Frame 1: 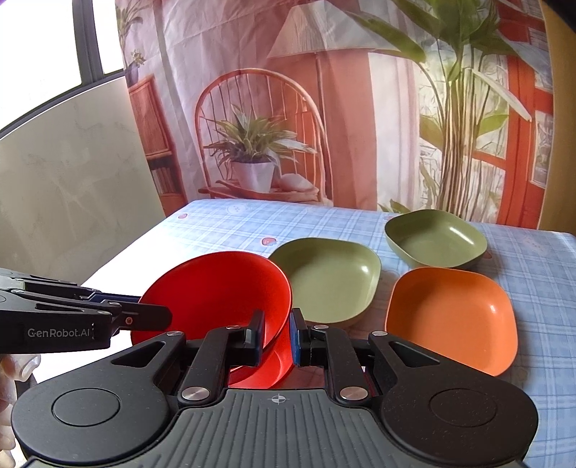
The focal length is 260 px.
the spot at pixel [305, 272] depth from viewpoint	37.3 cm.
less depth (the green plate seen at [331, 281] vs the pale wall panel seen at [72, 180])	The green plate.
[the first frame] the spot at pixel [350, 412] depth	5.0 cm.
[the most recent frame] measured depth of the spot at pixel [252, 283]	19.9 cm.
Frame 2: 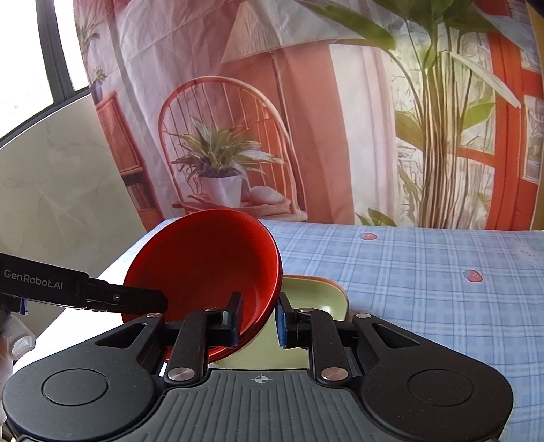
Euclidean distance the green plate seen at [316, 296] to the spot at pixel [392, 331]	23.1 cm.
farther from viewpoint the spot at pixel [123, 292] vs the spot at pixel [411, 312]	The spot at pixel [411, 312].
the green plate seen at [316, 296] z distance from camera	29.9 cm.
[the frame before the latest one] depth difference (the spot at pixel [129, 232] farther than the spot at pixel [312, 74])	65.6 cm.
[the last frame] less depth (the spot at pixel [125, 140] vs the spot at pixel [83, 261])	The spot at pixel [125, 140].
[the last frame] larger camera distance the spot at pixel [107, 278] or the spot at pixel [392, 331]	The spot at pixel [107, 278].
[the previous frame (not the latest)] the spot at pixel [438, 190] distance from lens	49.1 cm.
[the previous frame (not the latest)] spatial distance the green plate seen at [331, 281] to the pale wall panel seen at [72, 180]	111.0 cm.
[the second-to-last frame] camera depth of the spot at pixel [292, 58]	48.2 cm.
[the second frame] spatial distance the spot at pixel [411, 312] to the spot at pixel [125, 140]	93.6 cm.
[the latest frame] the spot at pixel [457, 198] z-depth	40.1 cm.
